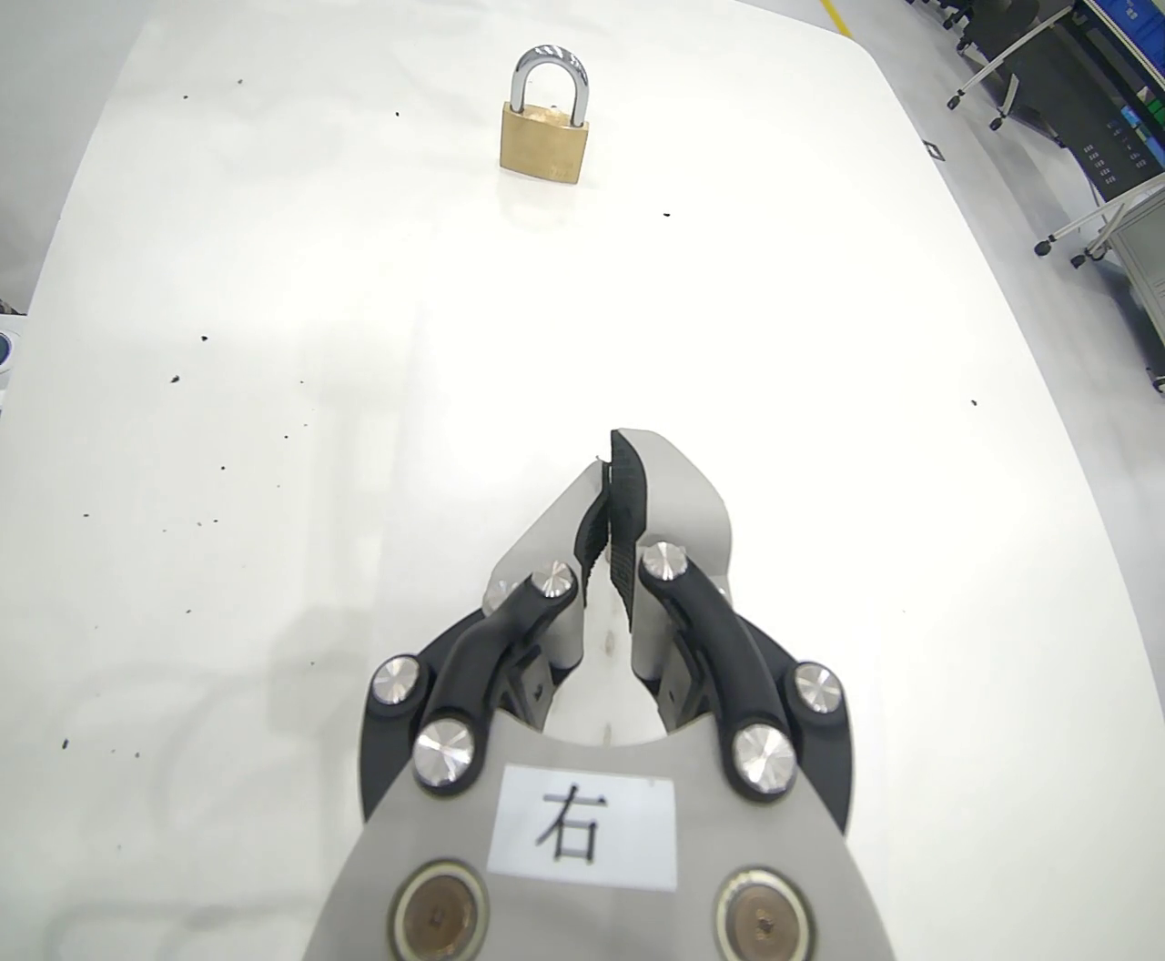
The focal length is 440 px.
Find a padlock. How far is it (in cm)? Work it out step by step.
Pixel: (543, 141)
Opposite edges: (505, 103), (585, 119)
Size in pixels = sqrt((585 - 505)**2 + (119 - 103)**2) = 82 px
Physical size ~ 4.2 cm
Distance from the camera = focal length * physical size / size in pixels = 440 * 4.2 / 82 = 22.5 cm
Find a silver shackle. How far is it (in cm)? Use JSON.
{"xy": [543, 55], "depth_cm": 19.3}
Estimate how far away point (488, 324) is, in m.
0.202
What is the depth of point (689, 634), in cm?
7.7
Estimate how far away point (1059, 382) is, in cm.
159.0
